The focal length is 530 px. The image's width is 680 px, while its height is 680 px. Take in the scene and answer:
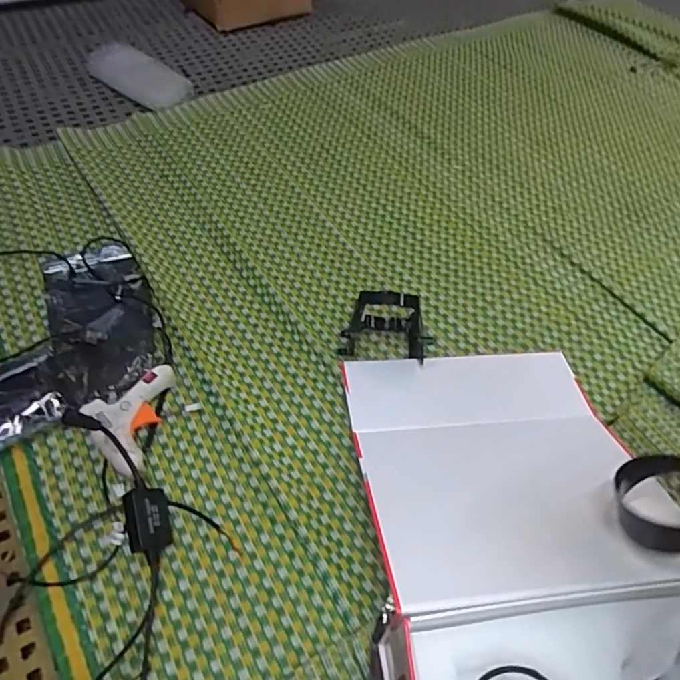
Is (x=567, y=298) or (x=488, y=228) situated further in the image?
(x=488, y=228)

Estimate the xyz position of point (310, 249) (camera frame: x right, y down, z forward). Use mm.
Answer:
(-43, -133, 781)

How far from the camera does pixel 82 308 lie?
0.691m

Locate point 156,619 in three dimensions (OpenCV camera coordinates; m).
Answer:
(-0.166, 0.253, 0.482)

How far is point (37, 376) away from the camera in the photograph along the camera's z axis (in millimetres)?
584

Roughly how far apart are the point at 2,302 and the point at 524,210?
773 mm

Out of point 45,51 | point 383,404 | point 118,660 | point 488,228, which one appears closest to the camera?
point 118,660

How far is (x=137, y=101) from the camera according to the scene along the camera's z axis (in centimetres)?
99.7

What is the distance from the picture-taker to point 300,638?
483mm

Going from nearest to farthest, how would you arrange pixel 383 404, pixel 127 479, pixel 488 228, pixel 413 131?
pixel 127 479, pixel 383 404, pixel 488 228, pixel 413 131

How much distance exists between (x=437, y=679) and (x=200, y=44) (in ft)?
3.942

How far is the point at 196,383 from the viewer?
628mm

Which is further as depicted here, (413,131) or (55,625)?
(413,131)

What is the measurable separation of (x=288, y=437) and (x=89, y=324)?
0.288 meters

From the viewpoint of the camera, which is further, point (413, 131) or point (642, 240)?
point (413, 131)

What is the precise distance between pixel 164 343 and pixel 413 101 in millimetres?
689

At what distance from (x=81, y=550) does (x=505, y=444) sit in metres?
0.442

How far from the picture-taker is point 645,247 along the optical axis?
82.7 cm

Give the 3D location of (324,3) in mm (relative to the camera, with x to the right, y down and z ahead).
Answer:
(-34, -759, 1202)

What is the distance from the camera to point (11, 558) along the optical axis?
0.502 meters

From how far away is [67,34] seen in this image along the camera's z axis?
118.4 centimetres

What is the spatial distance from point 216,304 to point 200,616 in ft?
1.221

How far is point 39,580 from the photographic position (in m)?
0.489
